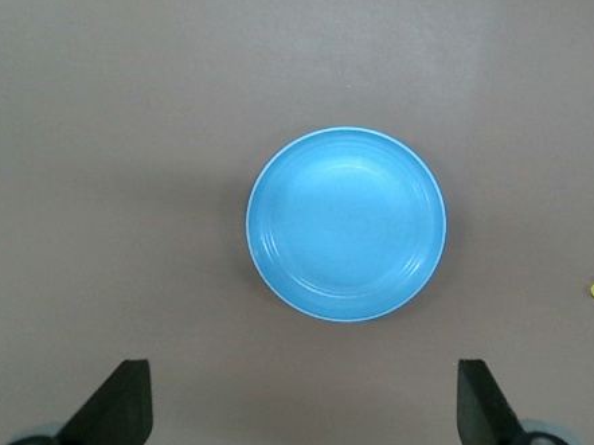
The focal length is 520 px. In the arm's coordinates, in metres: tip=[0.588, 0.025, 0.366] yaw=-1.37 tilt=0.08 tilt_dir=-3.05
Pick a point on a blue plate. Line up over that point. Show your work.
Blue plate: pixel (344, 222)
Going straight down, the gripper lands at: (331, 176)
Gap right in the picture ≈ 0.013 m
Gap up in the picture ≈ -0.048 m
Picture right, in the arm's axes = (cos(yaw), sin(yaw)) = (cos(-1.37), sin(-1.37)) = (0.199, -0.980)
Picture up, in the arm's axes = (-sin(yaw), cos(yaw)) = (0.980, 0.199)
Move = gap right * picture right + gap up * picture up = 0.013 * (0.199, -0.980) + (-0.048) * (0.980, 0.199) = (-0.044, -0.022) m
Goal = tip + move = (0.588, 0.025) + (-0.044, -0.022) = (0.544, 0.003) m
Distance to move = sqrt((-0.044)^2 + (-0.022)^2) = 0.049 m
Lined up before moving (within 0.02 m)? 0.049 >= 0.02, so no
